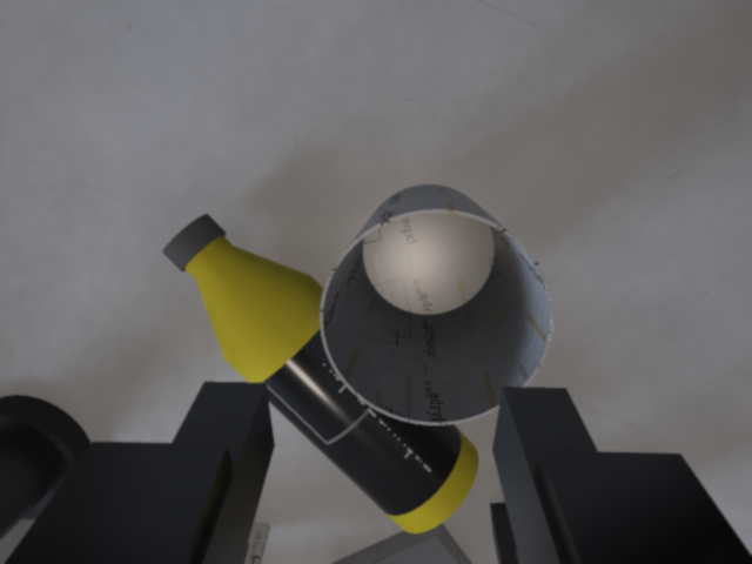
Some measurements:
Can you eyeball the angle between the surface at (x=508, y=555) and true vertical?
Roughly 0°

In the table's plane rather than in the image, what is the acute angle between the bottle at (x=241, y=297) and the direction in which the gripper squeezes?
Roughly 47°

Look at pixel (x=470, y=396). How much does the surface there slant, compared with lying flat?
Roughly 89°

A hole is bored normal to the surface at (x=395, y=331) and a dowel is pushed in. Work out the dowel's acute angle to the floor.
Roughly 2°

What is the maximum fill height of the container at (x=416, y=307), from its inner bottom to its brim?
Roughly 102mm

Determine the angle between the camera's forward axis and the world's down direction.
Roughly 18°

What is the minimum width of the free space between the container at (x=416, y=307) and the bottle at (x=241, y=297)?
Roughly 13mm

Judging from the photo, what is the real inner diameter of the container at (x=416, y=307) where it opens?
Roughly 78mm

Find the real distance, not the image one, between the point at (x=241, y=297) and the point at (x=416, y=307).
Roughly 99mm

